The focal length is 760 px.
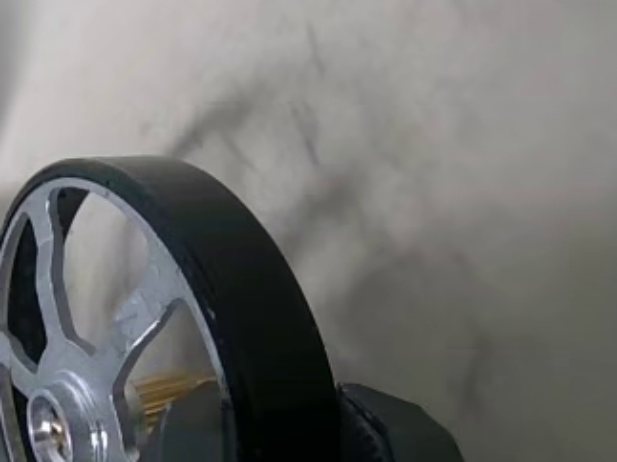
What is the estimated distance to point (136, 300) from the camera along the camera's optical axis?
4.15 inches

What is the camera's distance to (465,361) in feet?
0.34

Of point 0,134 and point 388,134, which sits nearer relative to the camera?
point 388,134

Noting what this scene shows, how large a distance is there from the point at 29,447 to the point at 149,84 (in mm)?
82

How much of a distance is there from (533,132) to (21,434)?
0.11 m

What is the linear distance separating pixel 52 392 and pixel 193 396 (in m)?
0.04

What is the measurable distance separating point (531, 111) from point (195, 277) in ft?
0.17

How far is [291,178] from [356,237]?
19 mm

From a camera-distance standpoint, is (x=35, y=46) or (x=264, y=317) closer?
(x=264, y=317)

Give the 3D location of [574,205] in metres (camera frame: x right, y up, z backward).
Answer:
(0.033, 0.003, -0.101)

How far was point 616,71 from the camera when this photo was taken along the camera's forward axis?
0.10 metres

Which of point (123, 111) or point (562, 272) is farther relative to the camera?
point (123, 111)

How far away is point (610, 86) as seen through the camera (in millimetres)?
101

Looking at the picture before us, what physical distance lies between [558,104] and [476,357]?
0.112 ft

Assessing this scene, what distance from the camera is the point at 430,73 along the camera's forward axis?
0.12m

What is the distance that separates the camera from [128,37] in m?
0.18

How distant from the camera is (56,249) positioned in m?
0.12

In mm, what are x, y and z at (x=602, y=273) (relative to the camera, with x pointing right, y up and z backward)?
(35, -6, -96)

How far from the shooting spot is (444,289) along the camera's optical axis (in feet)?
0.36

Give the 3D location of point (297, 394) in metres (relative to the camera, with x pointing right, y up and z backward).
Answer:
(-0.001, -0.018, -0.083)

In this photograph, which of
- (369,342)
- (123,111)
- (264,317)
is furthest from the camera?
(123,111)

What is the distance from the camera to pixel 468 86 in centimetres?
11.3

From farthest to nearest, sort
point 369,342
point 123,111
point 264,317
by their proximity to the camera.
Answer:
point 123,111 > point 369,342 > point 264,317
